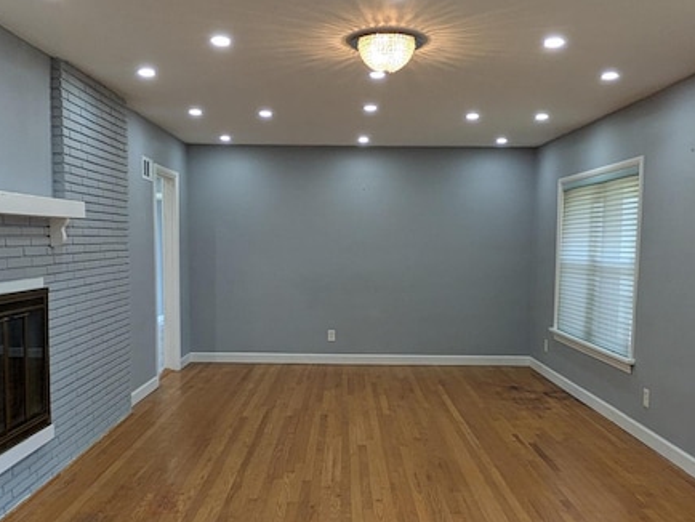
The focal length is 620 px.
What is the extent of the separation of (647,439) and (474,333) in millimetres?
3151

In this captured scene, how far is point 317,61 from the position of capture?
3.92m

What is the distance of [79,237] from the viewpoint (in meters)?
4.22

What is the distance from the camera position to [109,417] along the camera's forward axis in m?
4.73

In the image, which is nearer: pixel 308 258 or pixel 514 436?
pixel 514 436

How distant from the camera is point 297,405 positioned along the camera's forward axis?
5.54 meters

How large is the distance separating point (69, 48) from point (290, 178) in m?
3.84

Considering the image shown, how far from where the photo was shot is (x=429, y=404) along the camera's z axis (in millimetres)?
5647

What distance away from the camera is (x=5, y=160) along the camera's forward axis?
3.46m

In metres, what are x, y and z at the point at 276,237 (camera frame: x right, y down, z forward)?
(-0.86, -0.27, 7.48)

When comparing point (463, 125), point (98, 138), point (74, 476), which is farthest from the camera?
point (463, 125)

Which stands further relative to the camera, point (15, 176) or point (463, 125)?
point (463, 125)

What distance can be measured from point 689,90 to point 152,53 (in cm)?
344

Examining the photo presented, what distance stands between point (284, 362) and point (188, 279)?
5.03 feet

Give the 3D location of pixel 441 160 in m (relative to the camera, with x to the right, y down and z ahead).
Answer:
(1.12, -1.19, 7.48)

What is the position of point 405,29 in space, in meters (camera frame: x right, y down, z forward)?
(0.31, -1.20, 3.32)

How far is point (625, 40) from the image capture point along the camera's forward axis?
3.46m

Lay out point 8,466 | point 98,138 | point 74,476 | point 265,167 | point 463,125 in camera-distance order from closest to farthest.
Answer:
point 8,466 → point 74,476 → point 98,138 → point 463,125 → point 265,167

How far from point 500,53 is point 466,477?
260cm

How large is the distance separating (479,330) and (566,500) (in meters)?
4.07

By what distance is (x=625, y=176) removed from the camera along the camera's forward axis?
5.14 m

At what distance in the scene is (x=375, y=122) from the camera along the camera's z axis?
5.91 meters

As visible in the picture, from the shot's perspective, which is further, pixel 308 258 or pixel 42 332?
pixel 308 258
